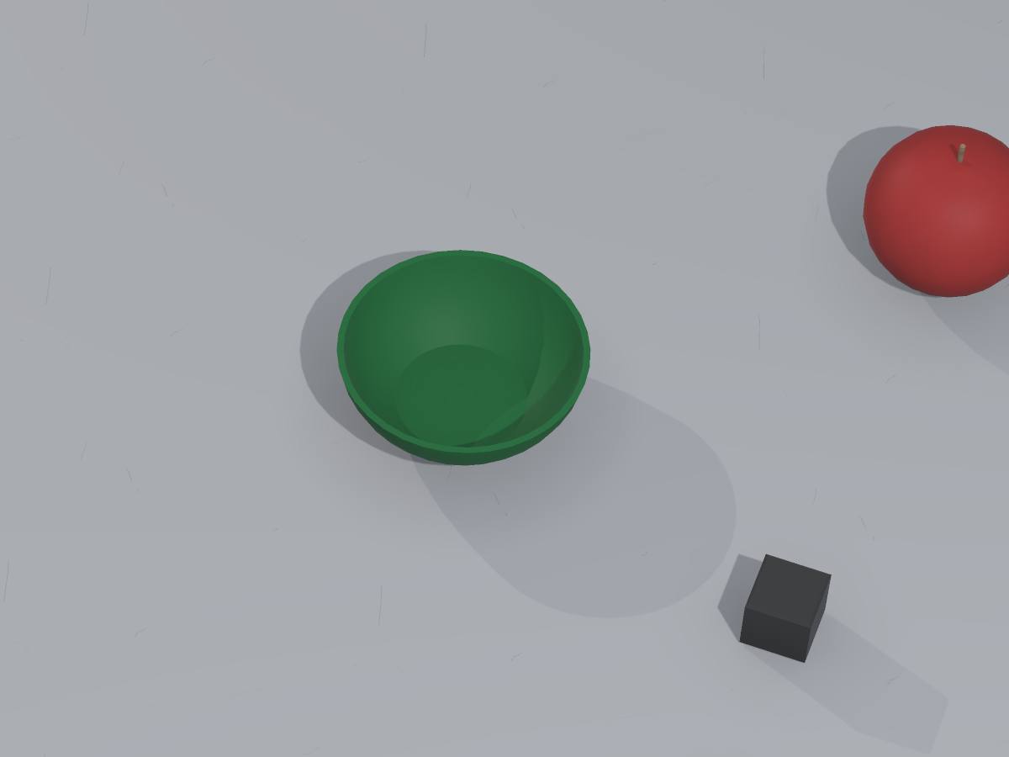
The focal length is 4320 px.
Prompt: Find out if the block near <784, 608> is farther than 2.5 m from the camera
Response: nope

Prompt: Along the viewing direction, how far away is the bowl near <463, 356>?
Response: approx. 1.94 m

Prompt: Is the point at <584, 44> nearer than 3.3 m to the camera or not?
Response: yep

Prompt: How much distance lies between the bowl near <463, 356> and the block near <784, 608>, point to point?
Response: approx. 0.20 m

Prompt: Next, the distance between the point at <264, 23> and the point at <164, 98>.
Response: approx. 0.07 m

